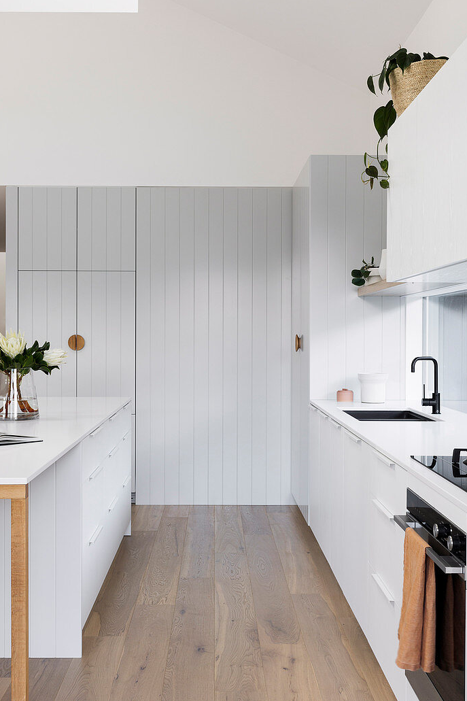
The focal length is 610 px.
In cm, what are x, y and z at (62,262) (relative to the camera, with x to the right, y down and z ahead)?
(-124, -63, 440)

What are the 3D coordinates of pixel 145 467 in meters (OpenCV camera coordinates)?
(-0.65, 0.85, 4.42)

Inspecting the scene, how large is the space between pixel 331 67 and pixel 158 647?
386cm

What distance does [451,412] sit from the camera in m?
3.10

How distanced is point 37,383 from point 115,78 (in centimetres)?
231

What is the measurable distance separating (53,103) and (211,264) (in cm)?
165

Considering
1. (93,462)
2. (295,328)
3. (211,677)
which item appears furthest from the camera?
(295,328)

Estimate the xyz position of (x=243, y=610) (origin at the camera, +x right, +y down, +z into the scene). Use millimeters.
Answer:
(42, 1159, 2693)

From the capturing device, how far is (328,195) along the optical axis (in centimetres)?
349

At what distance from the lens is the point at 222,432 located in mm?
4445

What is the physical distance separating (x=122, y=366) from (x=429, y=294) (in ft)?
7.28

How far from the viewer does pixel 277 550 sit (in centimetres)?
346

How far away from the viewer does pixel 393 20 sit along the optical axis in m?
3.48

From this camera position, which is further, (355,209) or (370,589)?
(355,209)

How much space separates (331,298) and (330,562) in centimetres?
146

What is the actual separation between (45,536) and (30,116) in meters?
3.36

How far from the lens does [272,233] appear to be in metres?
4.44

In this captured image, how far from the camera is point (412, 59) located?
2.37m

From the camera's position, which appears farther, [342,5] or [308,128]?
[308,128]

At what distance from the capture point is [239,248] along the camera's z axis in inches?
174

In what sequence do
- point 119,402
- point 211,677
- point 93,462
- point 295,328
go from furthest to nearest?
1. point 295,328
2. point 119,402
3. point 93,462
4. point 211,677

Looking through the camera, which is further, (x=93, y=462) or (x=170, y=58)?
(x=170, y=58)

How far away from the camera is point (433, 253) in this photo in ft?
6.94
